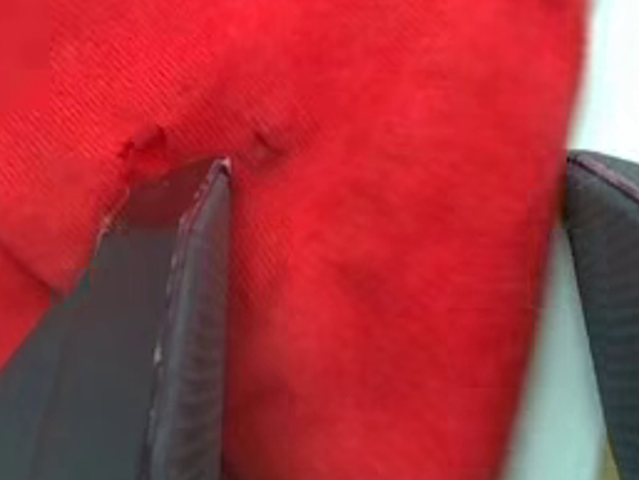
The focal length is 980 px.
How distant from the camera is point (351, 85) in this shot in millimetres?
97

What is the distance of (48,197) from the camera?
0.095 meters

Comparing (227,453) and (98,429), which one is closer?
(98,429)

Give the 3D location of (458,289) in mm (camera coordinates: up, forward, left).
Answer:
(-4, 91, -13)

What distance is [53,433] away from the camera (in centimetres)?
6.4

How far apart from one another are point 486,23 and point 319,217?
26 millimetres

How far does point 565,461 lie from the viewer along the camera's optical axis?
93mm

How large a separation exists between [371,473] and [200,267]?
0.082 feet

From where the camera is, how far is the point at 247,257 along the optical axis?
0.093m

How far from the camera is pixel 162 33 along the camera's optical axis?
10.1cm

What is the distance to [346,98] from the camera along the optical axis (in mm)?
97

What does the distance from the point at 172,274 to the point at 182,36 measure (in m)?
0.036

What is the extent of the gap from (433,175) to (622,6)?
3.2cm

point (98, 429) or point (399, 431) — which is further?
point (399, 431)

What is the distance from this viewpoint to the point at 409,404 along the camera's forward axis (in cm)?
8.9

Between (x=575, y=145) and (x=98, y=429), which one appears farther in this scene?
(x=575, y=145)

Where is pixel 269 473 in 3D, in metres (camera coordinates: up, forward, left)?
(-0.020, 0.089, 0.004)

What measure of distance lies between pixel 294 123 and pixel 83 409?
1.62 inches

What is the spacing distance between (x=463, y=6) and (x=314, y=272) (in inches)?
1.23

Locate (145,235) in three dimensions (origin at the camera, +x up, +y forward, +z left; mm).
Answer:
(0, 76, 13)

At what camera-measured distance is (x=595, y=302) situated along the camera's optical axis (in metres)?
0.089
